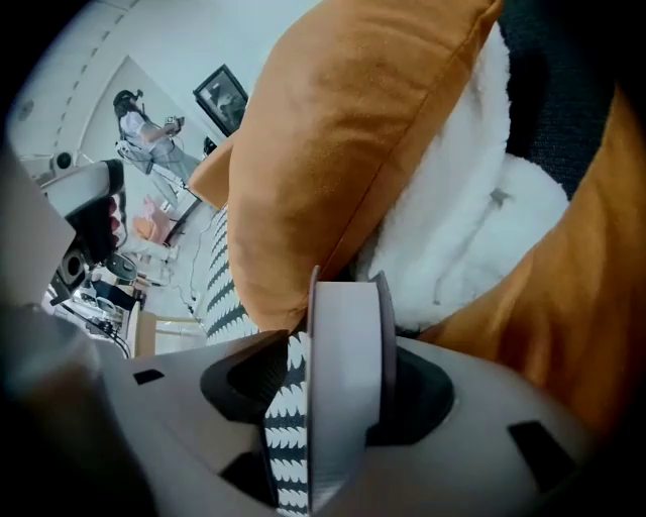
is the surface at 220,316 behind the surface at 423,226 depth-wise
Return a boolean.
true
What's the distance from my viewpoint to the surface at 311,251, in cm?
12.1 cm
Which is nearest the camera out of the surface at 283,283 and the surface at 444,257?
the surface at 444,257
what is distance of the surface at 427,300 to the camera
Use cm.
11.1 cm
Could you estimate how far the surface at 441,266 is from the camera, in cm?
10.4 cm
